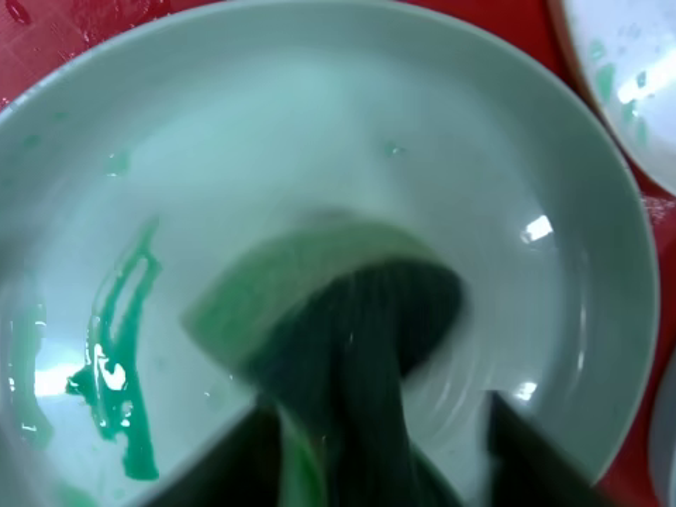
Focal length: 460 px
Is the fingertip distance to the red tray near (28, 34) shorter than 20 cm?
yep
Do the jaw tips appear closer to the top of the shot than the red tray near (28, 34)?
nope
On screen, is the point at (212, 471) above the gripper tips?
nope
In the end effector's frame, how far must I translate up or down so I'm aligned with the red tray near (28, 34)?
7.2 cm up
